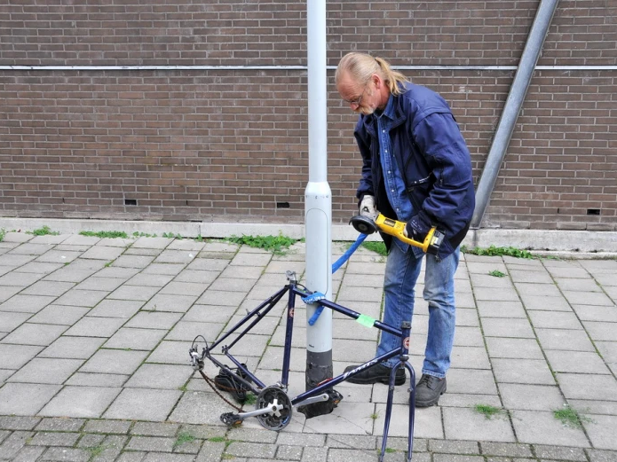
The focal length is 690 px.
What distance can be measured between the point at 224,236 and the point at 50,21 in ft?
8.79

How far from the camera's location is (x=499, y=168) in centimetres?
644

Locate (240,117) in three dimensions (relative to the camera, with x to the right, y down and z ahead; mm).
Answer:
(-665, -1106, 6717)

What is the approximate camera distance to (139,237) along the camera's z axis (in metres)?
7.00

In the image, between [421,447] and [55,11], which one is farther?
[55,11]

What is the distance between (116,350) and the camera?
456 centimetres

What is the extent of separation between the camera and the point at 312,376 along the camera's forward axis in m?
3.76

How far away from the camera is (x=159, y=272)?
239 inches

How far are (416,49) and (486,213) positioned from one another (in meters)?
1.69

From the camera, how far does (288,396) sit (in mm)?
3682

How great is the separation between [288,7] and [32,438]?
4420 mm

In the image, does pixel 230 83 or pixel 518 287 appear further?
pixel 230 83

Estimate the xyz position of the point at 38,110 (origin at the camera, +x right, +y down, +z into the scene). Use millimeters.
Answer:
(-2701, -1209, 6952)

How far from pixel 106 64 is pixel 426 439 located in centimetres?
495

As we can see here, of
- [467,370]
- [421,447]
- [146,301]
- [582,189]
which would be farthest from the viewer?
[582,189]

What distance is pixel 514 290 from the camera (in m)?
5.59

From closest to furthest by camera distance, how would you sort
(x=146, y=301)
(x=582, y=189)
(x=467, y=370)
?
(x=467, y=370) < (x=146, y=301) < (x=582, y=189)

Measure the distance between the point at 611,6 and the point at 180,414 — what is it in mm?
5046

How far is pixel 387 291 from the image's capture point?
3953mm

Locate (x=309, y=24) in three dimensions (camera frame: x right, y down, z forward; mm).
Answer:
(4, -1003, 3340)

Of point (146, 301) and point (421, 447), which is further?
point (146, 301)

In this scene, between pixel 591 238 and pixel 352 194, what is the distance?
2283mm

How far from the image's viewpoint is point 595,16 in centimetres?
608
